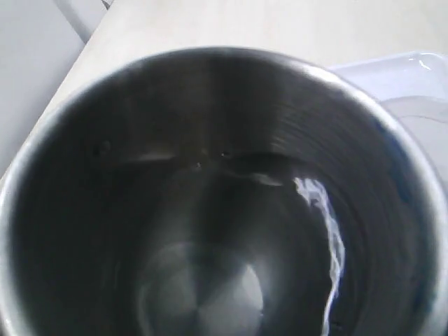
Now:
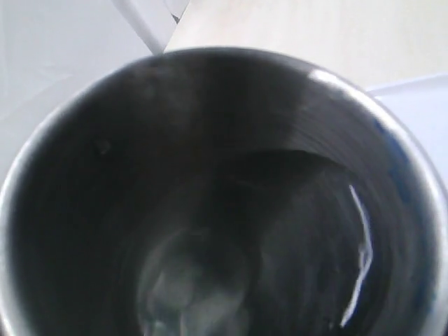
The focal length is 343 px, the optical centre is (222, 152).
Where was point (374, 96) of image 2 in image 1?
hidden
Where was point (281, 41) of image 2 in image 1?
[210, 32]
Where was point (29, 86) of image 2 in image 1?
out of view
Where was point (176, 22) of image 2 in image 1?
[106, 8]
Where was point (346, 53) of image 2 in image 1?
[268, 46]
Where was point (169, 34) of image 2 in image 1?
[98, 20]
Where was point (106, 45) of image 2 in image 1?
[27, 22]
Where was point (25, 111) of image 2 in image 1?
out of view
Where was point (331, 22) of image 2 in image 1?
[257, 18]
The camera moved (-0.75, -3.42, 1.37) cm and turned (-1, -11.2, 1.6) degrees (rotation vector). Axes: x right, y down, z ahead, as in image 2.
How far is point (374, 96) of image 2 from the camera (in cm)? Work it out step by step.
Same point in image 1: hidden, so can't triangulate
Depth by eye ≈ 40.5 cm
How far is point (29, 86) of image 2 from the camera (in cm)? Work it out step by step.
Same point in image 1: out of view, so can't triangulate
Depth by eye ≈ 52.4 cm
